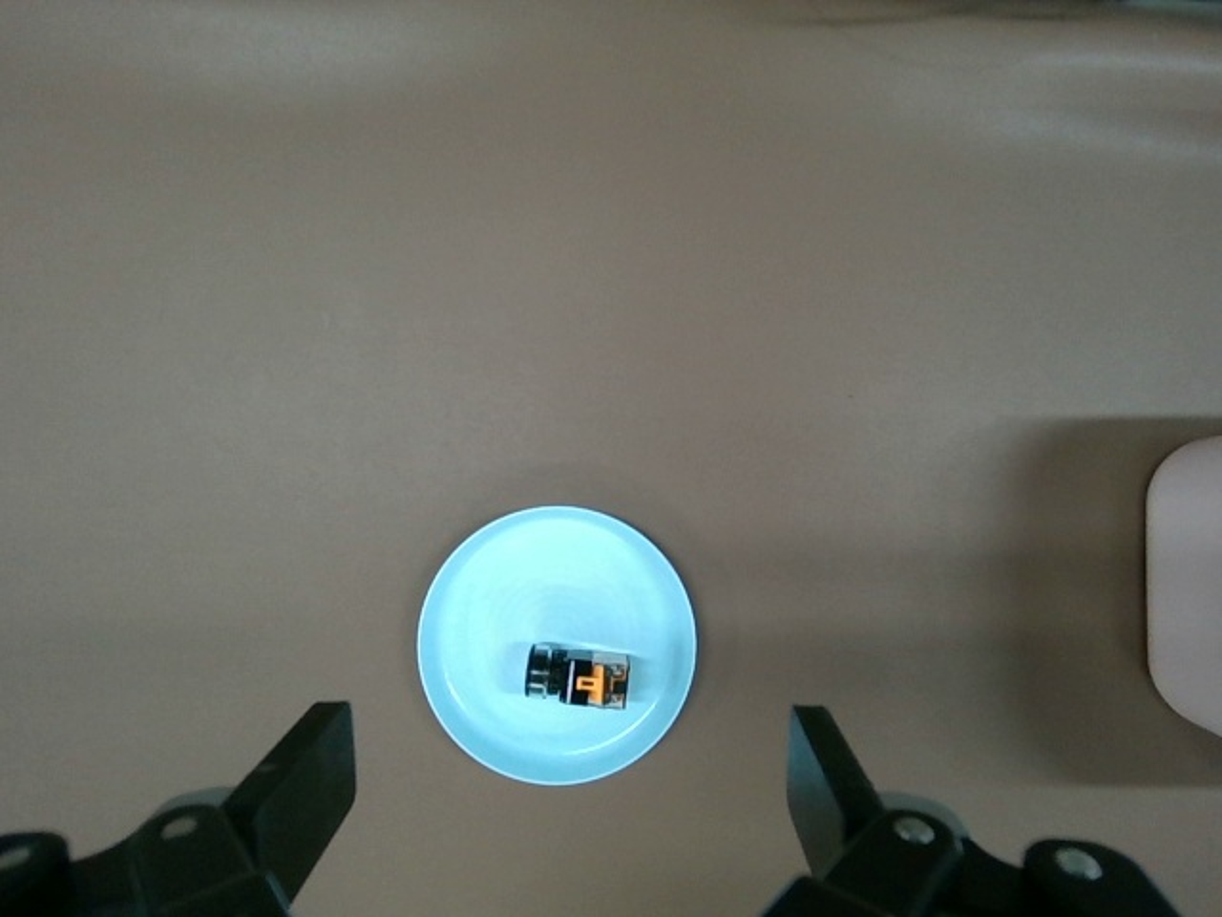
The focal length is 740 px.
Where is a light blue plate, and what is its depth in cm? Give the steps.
Position in the image: (548, 574)
Endpoints: (557, 507), (557, 784)
Apparent size = 784 - 507 = 277 px
Real size: about 18.5 cm
Distance from the camera = focal length * real size / apparent size = 740 * 18.5 / 277 = 49.4 cm
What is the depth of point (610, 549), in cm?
50.8
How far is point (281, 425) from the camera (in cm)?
51.0
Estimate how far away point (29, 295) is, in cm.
50.9
